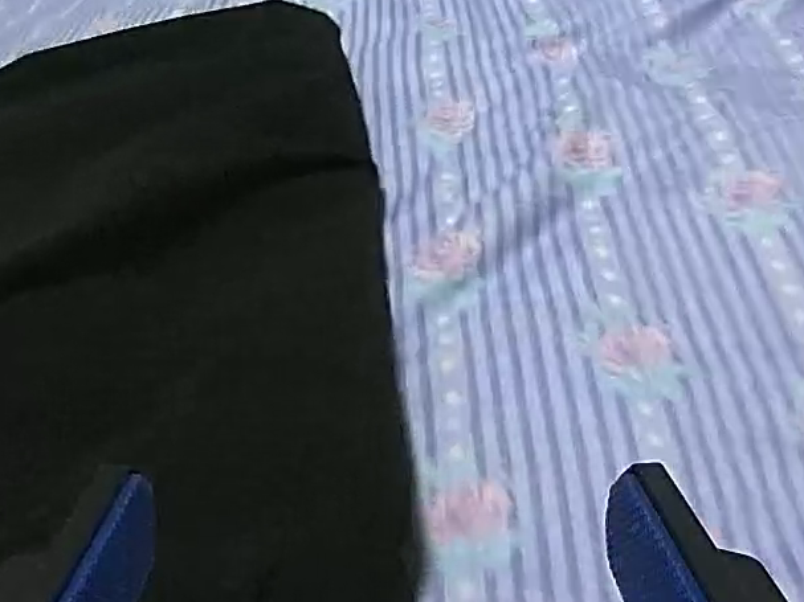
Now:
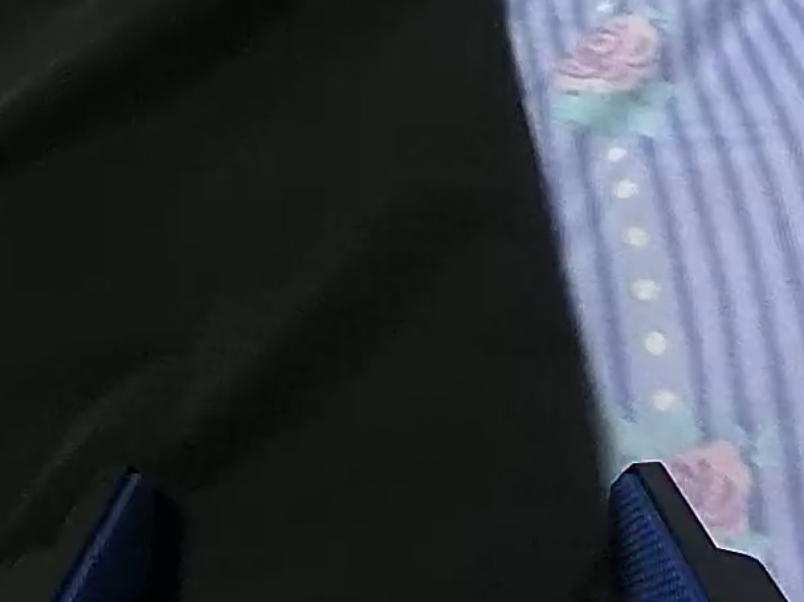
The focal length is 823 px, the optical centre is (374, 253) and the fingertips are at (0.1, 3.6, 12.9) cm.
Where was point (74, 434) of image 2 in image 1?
[59, 484]
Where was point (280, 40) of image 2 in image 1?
[230, 225]
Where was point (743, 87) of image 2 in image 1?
[529, 281]
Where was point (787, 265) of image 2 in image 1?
[540, 386]
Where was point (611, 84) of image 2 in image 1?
[445, 275]
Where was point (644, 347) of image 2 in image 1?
[446, 430]
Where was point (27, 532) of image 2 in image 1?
[7, 544]
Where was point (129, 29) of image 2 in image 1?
[127, 206]
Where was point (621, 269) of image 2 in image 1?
[437, 385]
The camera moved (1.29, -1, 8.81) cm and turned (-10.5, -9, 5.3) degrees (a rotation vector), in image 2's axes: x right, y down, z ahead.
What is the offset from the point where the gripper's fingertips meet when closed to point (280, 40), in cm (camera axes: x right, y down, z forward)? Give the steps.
Match in image 1: (230, 225)
Lens distortion: small
With the camera's turn undone = (230, 225) rotated by (10.5, 9, -5.3) degrees = (350, 81)
Disparity in x = 350 − 280 = 70 px
Pixels from centre = 350 − 374 = -24 px
Depth = (focal length × move right − pixels from centre × move ahead) / disparity = (823 × 1.29 − (-24) × 8.81) / 70 = (1061.67 − (-211.44)) / 70 = 1273.11 / 70 = 18.2 cm
Right of the camera = (x − centre x) × depth / focal length = (280 − 374) × 18.2 / 823 = -2.1 cm
Down from the camera = (y − centre y) × depth / focal length = (40 − 253) × 18.2 / 823 = -4.7 cm
Offset = (right, down, depth) − fingertips = (-2.1, -4.7, 18.2) − (0.1, 3.6, 12.9) = (-2.2, -8.3, 5.3) cm
Is that point where the fingertips would close? no
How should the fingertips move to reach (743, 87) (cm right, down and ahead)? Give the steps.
Match in image 1: (529, 281)
Lens distortion: too large to triangulate
Estimated depth ≈ 14.3 cm
Right of the camera ≈ 7.0 cm
Down from the camera ≈ -3.2 cm
Offset = (right, down, depth) − fingertips = (7.0, -3.2, 14.3) − (0.1, 3.6, 12.9) = (6.9, -6.8, 1.4) cm
Is that point where the fingertips would close? no
